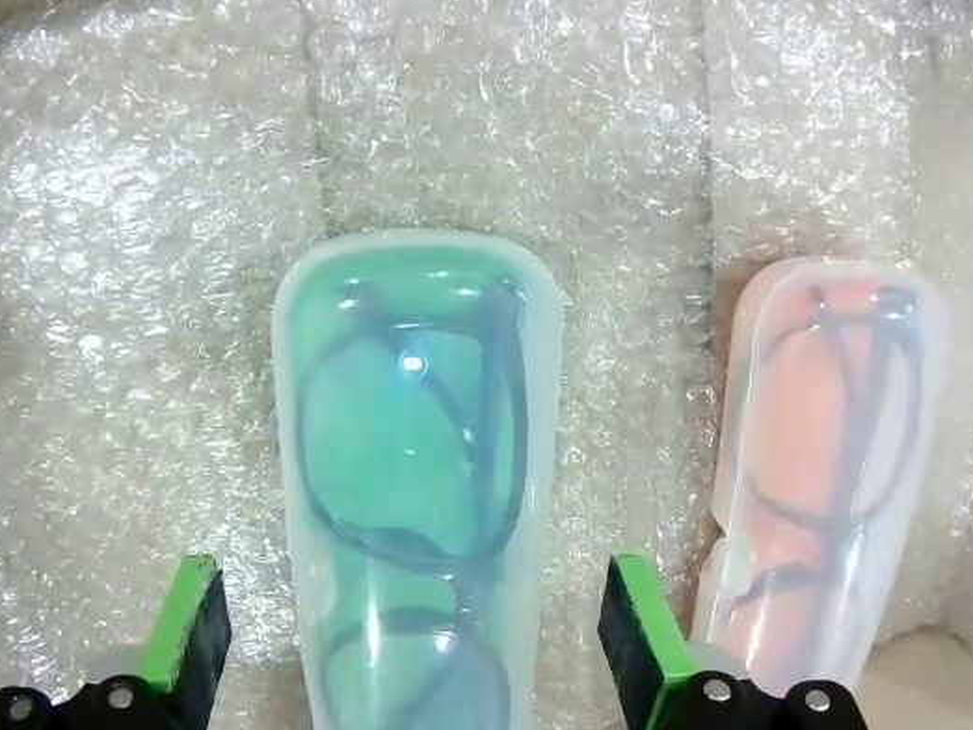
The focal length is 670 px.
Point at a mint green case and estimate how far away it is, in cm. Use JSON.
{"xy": [415, 498], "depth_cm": 14.3}
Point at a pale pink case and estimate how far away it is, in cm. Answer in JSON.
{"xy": [826, 462], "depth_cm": 15.3}
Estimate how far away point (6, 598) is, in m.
0.152
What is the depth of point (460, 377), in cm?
13.8
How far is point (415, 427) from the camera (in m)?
0.139
